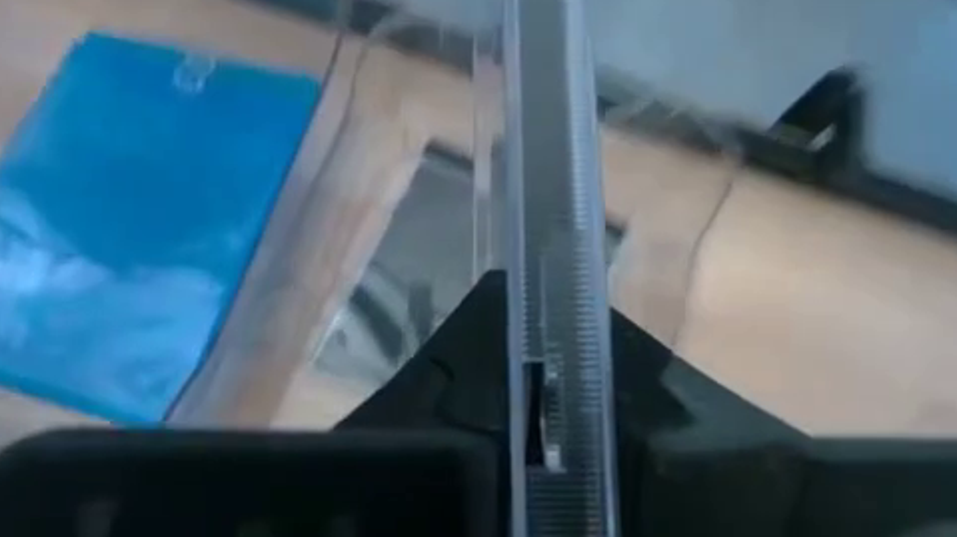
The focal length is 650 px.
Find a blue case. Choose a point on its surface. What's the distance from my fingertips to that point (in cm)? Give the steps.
Where the fingertips would meet: pixel (522, 317), depth ≈ 10.9 cm
Blue case: pixel (68, 304), depth ≈ 29.4 cm
Forward = object depth − fingertip depth = 29.4 − 10.9 = 18.5 cm
Right of the fingertips ≈ -19.0 cm
Down from the fingertips ≈ 2.6 cm
Distance = √(forward² + right² + down²) = √(18.5² + (-19.0)² + 2.6²) = 26.6 cm
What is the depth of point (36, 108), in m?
0.334
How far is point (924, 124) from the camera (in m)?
0.432
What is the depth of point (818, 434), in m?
0.345
